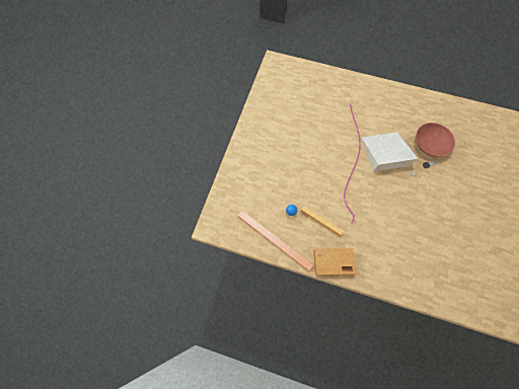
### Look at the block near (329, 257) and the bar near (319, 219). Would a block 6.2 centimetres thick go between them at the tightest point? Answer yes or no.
no

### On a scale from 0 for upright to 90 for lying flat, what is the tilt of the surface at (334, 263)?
90 degrees

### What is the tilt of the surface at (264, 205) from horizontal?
0 degrees

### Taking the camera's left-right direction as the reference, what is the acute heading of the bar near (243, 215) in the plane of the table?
38 degrees

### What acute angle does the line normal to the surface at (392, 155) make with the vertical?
22 degrees

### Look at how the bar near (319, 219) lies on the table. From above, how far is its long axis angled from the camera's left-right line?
35 degrees

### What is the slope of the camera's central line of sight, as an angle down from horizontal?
69 degrees

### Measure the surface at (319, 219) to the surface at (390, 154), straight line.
28.2 centimetres

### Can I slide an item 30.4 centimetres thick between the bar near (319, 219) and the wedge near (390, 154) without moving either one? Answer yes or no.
no

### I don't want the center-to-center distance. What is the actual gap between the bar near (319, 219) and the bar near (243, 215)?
10.1 centimetres

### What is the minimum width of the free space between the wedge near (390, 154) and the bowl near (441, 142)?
2.8 centimetres

